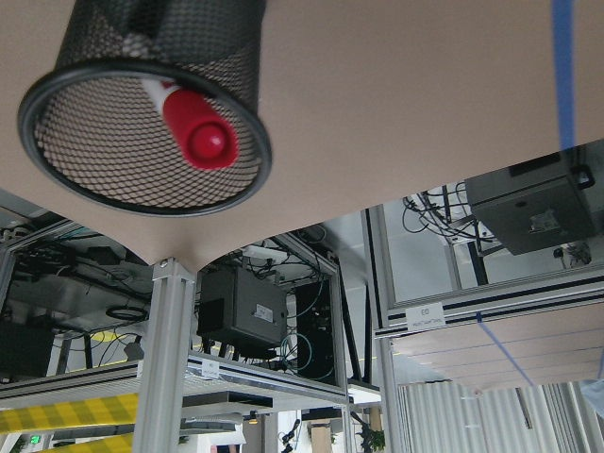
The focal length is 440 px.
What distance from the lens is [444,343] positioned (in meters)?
1.060

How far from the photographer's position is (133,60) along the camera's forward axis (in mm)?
153

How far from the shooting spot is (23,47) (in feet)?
0.816

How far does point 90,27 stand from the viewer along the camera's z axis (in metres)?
0.165

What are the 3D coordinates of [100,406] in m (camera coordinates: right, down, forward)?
(-0.651, 0.575, 1.412)

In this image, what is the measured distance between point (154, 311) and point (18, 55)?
29.8 cm

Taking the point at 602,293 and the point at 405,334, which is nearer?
the point at 602,293

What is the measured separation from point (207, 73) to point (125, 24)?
3.4 centimetres

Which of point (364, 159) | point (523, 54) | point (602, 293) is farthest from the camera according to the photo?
point (602, 293)

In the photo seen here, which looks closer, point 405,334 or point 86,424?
point 405,334

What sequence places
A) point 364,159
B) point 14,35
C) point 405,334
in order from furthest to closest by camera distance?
point 405,334, point 364,159, point 14,35

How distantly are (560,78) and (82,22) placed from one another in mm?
287

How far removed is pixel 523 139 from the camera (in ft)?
1.137

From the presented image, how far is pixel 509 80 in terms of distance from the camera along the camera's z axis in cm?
29.0

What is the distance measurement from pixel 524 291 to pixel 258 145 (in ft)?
2.752

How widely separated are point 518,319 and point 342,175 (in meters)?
0.701

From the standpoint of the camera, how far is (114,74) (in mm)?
153

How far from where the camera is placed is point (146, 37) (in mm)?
163

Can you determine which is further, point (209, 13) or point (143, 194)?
point (143, 194)

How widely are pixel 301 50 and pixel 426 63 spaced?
7.8cm

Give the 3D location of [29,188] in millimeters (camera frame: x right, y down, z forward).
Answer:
(-234, -35, 376)

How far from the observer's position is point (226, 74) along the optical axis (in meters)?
0.178

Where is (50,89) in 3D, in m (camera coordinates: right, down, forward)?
(-0.087, -0.048, 0.152)
